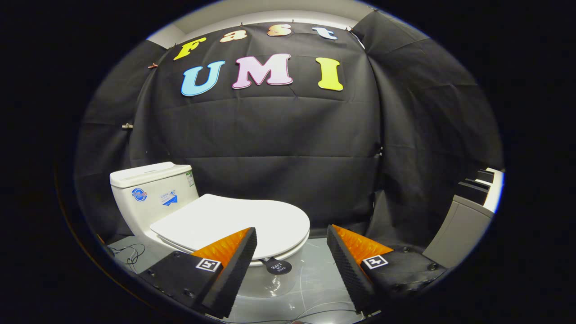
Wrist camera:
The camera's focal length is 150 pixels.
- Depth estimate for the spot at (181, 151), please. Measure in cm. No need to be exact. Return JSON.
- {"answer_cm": 70}
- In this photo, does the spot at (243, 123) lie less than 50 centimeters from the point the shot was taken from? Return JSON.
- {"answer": false}
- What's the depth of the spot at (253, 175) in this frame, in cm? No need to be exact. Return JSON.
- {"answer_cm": 77}
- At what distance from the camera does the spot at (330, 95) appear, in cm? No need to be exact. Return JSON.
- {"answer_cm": 76}
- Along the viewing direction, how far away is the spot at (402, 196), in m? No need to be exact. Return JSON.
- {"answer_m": 0.65}
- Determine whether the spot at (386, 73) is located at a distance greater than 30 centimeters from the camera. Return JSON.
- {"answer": true}
